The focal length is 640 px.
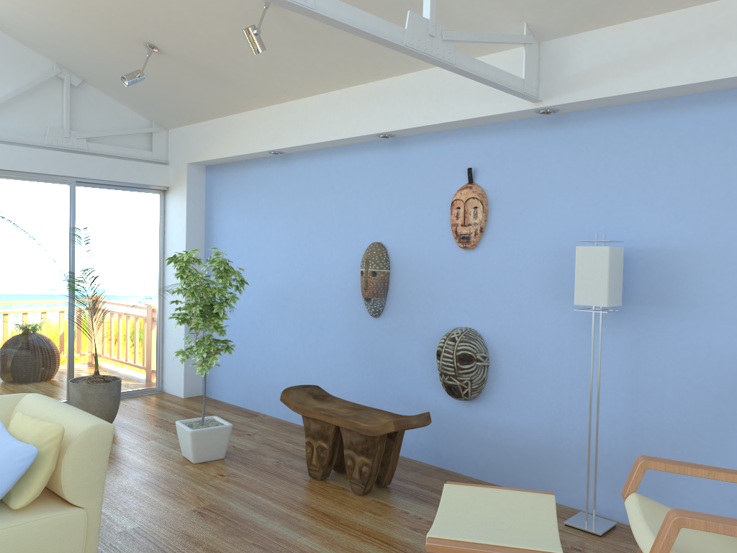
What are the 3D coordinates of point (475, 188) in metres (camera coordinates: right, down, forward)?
(0.66, -0.54, 3.94)

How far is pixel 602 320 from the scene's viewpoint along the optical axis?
10.9ft

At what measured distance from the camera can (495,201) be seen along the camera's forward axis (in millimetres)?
3884

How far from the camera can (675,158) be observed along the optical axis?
3.17 meters

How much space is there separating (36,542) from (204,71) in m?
3.50

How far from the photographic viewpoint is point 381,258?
446cm

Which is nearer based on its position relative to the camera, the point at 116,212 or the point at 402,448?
the point at 402,448

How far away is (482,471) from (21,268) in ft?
13.2

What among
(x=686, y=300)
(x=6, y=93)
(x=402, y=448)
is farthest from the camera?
(x=6, y=93)

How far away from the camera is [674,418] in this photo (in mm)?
3184

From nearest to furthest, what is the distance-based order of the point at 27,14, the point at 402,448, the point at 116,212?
the point at 402,448 → the point at 27,14 → the point at 116,212

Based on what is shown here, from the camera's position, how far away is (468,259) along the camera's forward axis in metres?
4.02

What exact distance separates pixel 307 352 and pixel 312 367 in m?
0.13

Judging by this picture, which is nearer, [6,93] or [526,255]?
[526,255]

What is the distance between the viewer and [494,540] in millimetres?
2163

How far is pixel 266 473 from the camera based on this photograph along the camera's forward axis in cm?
400

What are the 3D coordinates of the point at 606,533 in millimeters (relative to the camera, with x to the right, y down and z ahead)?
(1205, 1300, 3234)

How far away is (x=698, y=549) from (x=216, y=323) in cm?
294

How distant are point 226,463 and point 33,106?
3438 millimetres

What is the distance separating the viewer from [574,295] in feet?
10.7

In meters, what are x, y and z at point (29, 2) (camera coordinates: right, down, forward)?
(-2.43, -1.96, 4.57)

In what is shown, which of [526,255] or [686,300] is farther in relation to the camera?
[526,255]

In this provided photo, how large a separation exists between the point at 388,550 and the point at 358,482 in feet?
2.28
